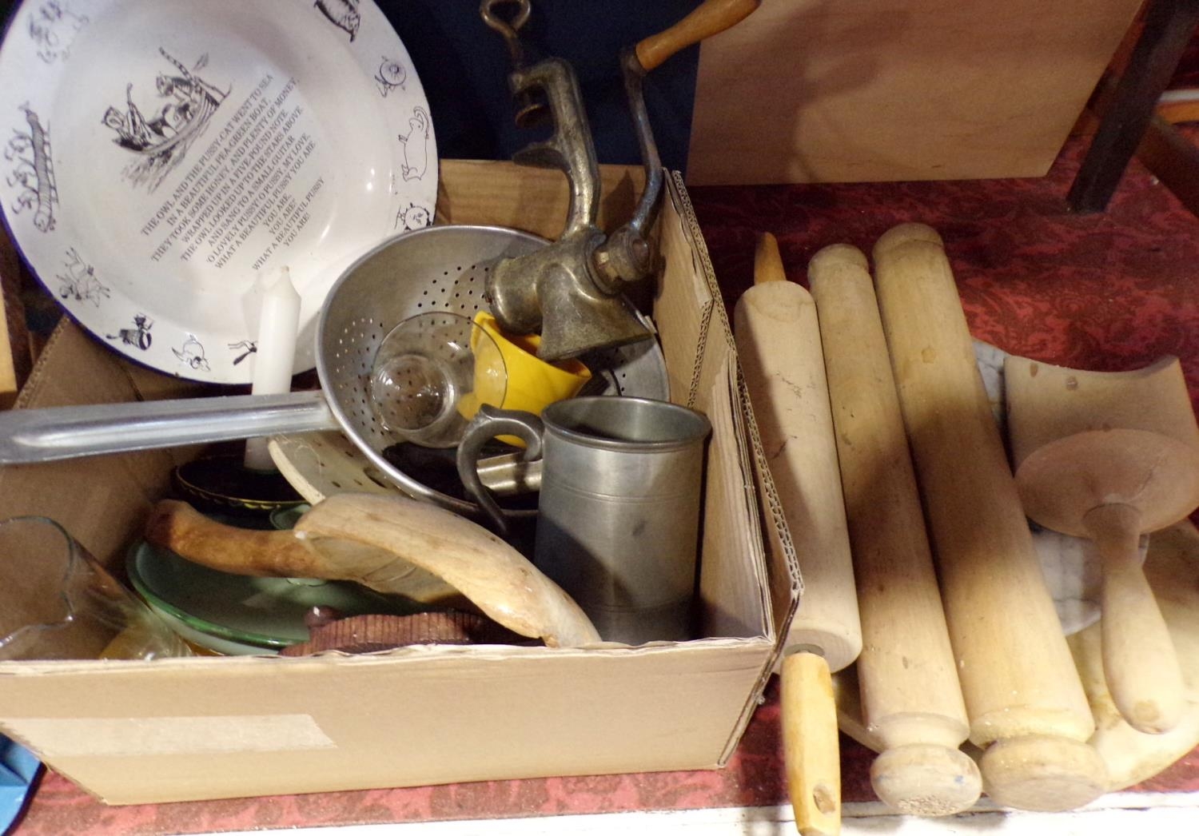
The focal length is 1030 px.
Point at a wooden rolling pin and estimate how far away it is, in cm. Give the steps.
Position in the image: (985, 541)
Edge pixels: (898, 229), (1052, 810)
Size in the image = √((1052 − 898)² + (810 − 229)²) = 601 px
Actual size ≈ 32.0 cm
Distance from the camera = focal length × actual size ÷ size in the image = 1030 × 32.0 ÷ 601 = 54.8 cm
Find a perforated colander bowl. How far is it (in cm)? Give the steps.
Position in the image: (393, 302)
Edge pixels: (343, 430), (453, 225)
Size in the image = √((453 − 343)² + (430 − 225)²) = 233 px
Actual size ≈ 15.0 cm
Distance from the camera = focal length × actual size ÷ size in the image = 1030 × 15.0 ÷ 233 = 66.3 cm
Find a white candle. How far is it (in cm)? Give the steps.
Position in the image: (273, 354)
Edge pixels: (256, 469), (285, 268)
Size in the image = √((285 − 256)² + (469 − 268)²) = 203 px
Actual size ≈ 12.6 cm
Distance from the camera = focal length × actual size ÷ size in the image = 1030 × 12.6 ÷ 203 = 63.9 cm
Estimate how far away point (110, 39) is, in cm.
59.5
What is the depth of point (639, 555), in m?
0.53
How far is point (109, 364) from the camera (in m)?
0.62
